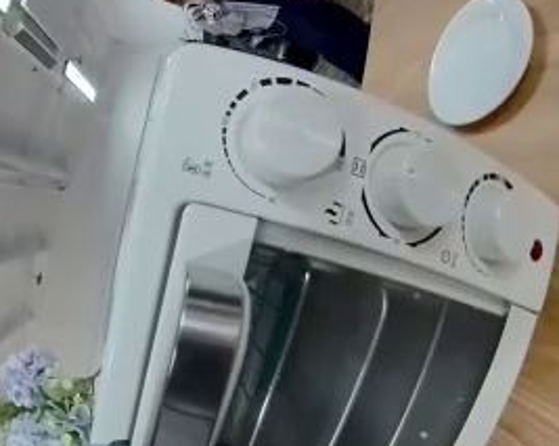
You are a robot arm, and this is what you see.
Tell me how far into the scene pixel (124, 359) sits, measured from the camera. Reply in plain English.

The camera is 118 mm from pixel (124, 359).

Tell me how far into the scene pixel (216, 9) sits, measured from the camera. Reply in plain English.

The camera is 1808 mm from pixel (216, 9).

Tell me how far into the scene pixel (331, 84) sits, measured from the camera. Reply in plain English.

The camera is 144 mm from pixel (331, 84).

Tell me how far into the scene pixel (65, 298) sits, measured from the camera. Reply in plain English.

The camera is 5017 mm from pixel (65, 298).

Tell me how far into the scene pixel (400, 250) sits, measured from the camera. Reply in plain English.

The camera is 152 mm from pixel (400, 250).

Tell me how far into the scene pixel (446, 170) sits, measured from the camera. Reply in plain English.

The camera is 145 mm from pixel (446, 170).

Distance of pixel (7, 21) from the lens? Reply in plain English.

About 1949 mm from the camera.

